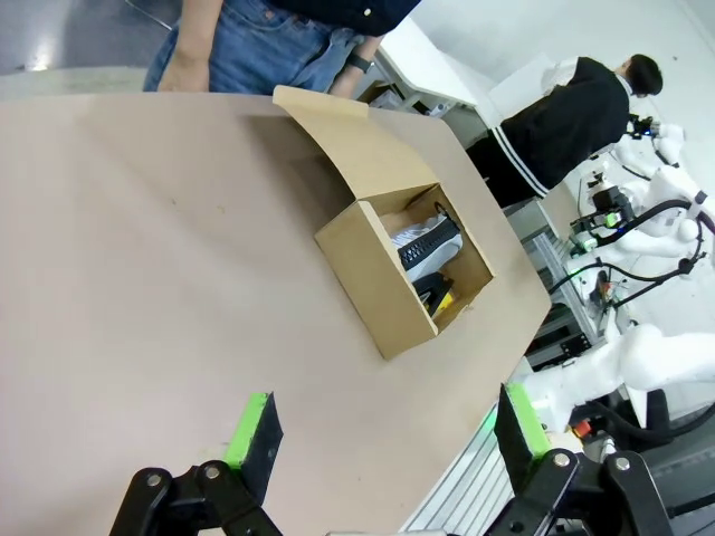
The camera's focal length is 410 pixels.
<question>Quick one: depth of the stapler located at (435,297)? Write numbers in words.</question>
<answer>Fifty-eight centimetres.</answer>
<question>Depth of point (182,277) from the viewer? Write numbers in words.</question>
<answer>Thirty-six centimetres.</answer>
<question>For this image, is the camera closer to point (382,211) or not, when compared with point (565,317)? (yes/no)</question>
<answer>Yes.</answer>
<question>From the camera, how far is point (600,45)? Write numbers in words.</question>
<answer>Two hundred forty-three centimetres.</answer>
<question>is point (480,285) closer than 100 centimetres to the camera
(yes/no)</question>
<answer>Yes.</answer>
